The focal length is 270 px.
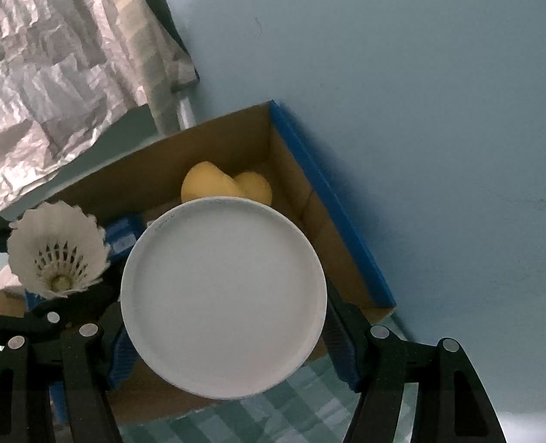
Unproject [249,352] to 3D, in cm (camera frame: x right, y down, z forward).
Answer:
(-0.6, 4.1, 7.6)

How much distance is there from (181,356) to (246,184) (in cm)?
23.8

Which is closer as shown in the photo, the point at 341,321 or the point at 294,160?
the point at 341,321

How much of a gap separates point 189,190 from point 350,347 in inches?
9.19

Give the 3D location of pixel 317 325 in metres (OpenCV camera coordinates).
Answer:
(0.015, 0.034, 0.082)

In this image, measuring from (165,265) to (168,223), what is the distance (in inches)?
0.56

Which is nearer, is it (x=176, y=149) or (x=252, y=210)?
(x=252, y=210)

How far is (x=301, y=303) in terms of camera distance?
0.278 feet

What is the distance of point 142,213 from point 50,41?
333 millimetres

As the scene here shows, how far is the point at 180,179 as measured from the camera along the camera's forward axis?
0.298 metres

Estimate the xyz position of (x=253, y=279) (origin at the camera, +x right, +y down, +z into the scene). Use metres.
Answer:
(-0.006, 0.019, 0.085)

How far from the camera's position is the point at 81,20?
9.55 inches

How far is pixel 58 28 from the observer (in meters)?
0.220

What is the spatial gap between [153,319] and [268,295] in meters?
0.038

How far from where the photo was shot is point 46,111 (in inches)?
12.12

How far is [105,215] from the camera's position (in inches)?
10.71

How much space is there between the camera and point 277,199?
1.074ft

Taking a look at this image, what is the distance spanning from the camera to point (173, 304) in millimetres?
76

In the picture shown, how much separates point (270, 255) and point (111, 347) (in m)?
0.061

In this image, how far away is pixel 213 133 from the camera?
281 millimetres

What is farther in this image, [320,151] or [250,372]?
[320,151]
